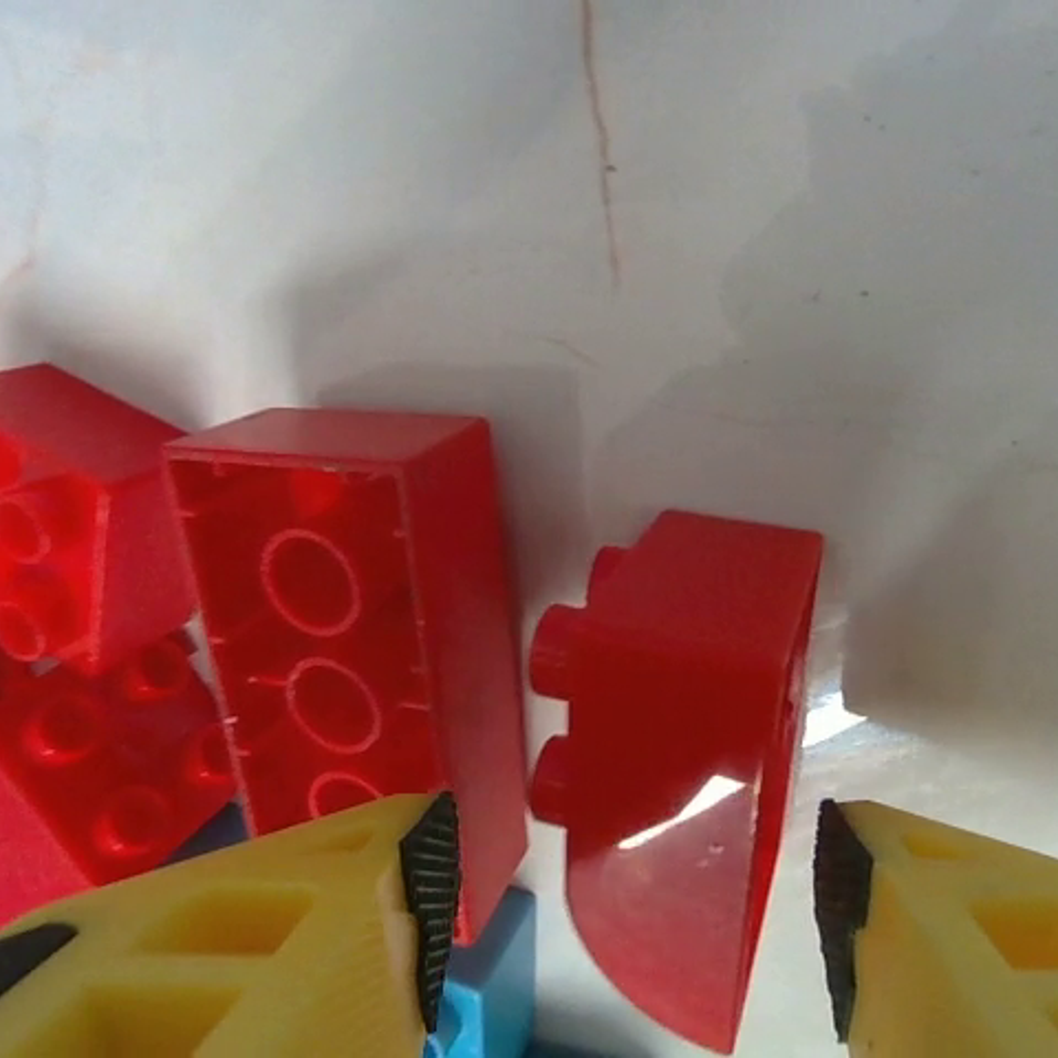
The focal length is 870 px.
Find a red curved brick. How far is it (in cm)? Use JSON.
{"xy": [686, 752], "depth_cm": 8.0}
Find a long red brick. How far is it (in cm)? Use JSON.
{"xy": [344, 640], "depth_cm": 9.9}
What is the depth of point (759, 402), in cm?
9.6
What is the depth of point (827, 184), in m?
0.086
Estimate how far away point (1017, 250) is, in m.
0.083
